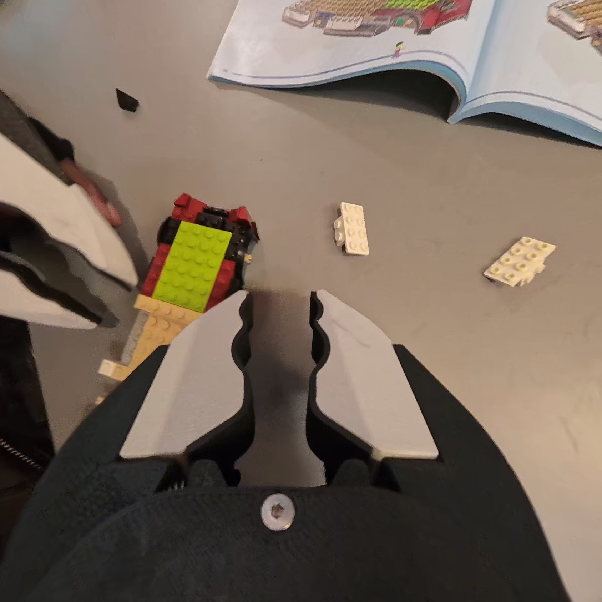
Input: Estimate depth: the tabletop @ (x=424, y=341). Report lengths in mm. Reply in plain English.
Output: Along the camera's viewing axis, the tabletop @ (x=424, y=341) is 165 mm out.
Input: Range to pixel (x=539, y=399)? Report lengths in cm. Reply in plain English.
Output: The depth of pixel (x=539, y=399) is 15.5 cm.
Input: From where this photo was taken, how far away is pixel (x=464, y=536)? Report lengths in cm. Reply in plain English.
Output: The depth of pixel (x=464, y=536) is 4.7 cm.
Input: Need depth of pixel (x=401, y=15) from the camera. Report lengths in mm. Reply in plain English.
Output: The z-distance from the camera to pixel (x=401, y=15) is 178 mm.
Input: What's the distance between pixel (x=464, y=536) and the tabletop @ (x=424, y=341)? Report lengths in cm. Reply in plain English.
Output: From pixel (x=464, y=536) to the tabletop @ (x=424, y=341) it is 12.7 cm.
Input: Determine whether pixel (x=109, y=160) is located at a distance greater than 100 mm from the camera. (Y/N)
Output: Y.
